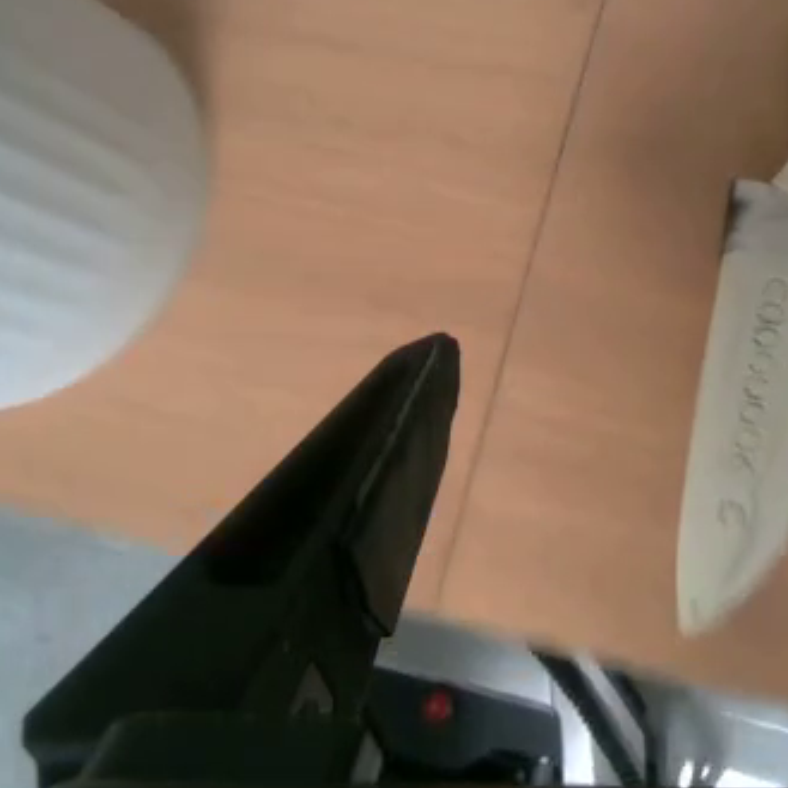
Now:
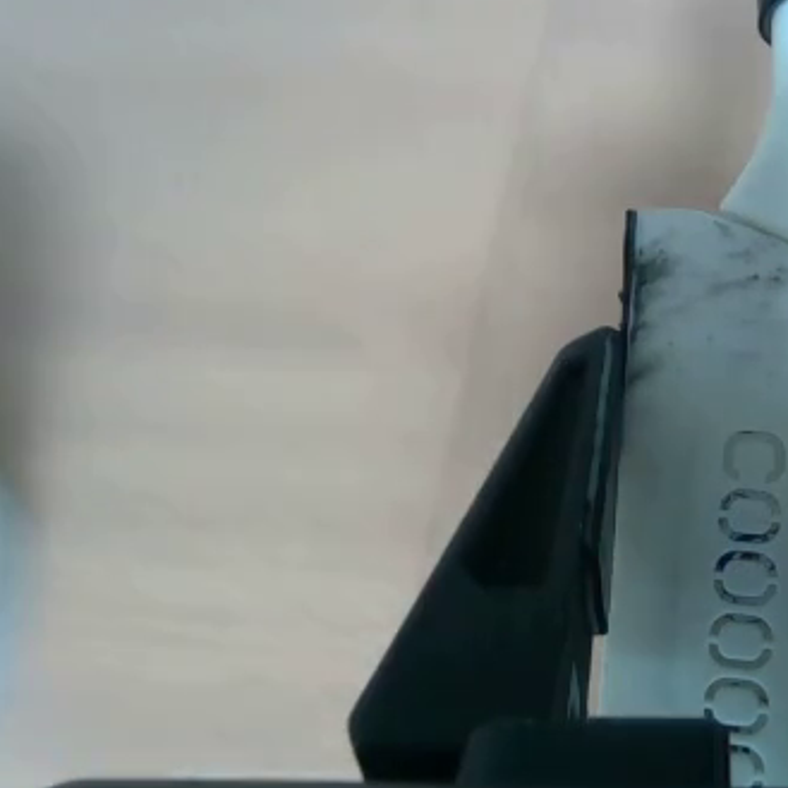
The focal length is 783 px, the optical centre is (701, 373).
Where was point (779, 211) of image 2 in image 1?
moved
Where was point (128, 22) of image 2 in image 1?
out of view
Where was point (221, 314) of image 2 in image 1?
out of view
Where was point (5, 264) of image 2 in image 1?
out of view
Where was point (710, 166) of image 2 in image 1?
out of view
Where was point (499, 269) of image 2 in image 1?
out of view
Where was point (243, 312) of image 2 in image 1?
out of view
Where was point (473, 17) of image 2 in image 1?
out of view
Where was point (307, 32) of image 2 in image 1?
out of view
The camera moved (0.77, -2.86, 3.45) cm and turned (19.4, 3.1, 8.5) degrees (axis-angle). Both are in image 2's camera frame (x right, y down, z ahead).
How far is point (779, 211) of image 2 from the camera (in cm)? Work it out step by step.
Match in image 1: it moved, so can't triangulate
Depth by eye ≈ 13.0 cm
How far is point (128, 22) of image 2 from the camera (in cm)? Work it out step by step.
Match in image 1: out of view, so can't triangulate
Depth by eye ≈ 43.1 cm
